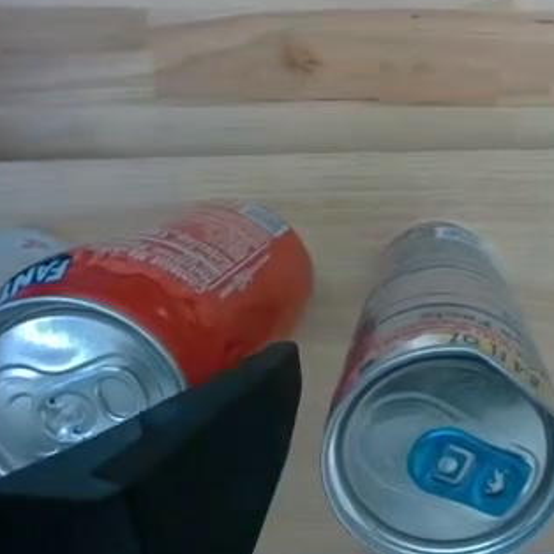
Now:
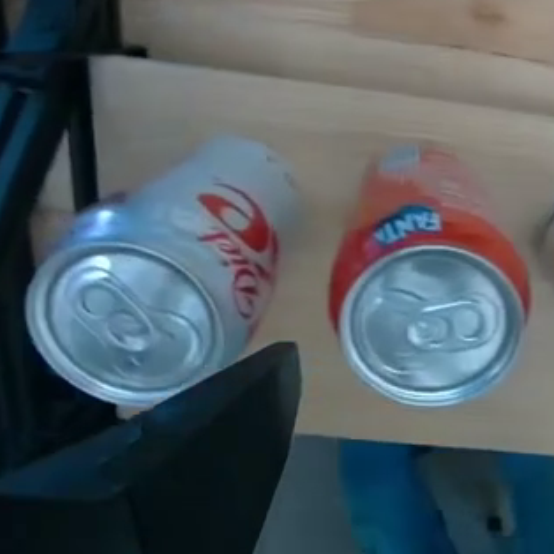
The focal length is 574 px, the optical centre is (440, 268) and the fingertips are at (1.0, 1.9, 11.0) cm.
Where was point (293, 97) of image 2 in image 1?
[71, 176]
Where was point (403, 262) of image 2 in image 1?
[14, 327]
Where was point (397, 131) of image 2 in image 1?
[194, 194]
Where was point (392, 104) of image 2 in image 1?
[180, 166]
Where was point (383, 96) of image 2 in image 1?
[170, 159]
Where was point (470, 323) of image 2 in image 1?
[117, 396]
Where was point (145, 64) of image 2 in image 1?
out of view
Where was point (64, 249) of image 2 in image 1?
out of view
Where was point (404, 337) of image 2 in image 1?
[38, 429]
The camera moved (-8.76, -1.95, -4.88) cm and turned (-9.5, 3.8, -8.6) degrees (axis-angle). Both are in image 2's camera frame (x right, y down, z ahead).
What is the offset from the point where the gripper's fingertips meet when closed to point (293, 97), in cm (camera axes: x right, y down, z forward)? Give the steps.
In image 1: (71, 176)
Lens distortion: small
Corrected for the turn = (71, 176) rotated by (9.5, -3.8, 8.6) degrees = (21, 4)
Parallax in x = 21 - 293 = -272 px
Pixels from centre = 21 - 440 = -419 px
Depth = (focal length * move right - pixels from centre * move ahead) / parallax = (574 * (-8.76) - (-419) * (-4.88)) / (-272) = (-5028.24 - 2044.72) / (-272) = -7072.96 / (-272) = 26.0 cm
Right of the camera = (x - centre x) * depth / focal length = (293 - 440) * 26.0 / 574 = -6.7 cm
Down from the camera = (y - centre y) * depth / focal length = (97 - 268) * 26.0 / 574 = -7.7 cm
From the fingertips = (right, down, depth) - fingertips = (-6.7, -7.7, 26.0) - (1.0, 1.9, 11.0) = (-7.7, -9.6, 15.0) cm
Between the fingers? no
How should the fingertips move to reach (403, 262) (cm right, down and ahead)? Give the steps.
In image 1: (14, 327)
Lens distortion: small
Corrected for the turn = (14, 327) rotated by (9.5, -3.8, 8.6) degrees = (-48, 161)
Parallax in x = -48 - 403 = -451 px
Pixels from centre = -48 - 440 = -488 px
Depth = (focal length * move right - pixels from centre * move ahead) / parallax = (574 * (-8.76) - (-488) * (-4.88)) / (-451) = (-5028.24 - 2381.44) / (-451) = -7409.68 / (-451) = 16.4 cm
Right of the camera = (x - centre x) * depth / focal length = (403 - 440) * 16.4 / 574 = -1.1 cm
Down from the camera = (y - centre y) * depth / focal length = (262 - 268) * 16.4 / 574 = -0.2 cm
From the fingertips = (right, down, depth) - fingertips = (-1.1, -0.2, 16.4) - (1.0, 1.9, 11.0) = (-2.1, -2.1, 5.4) cm
Between the fingers? no
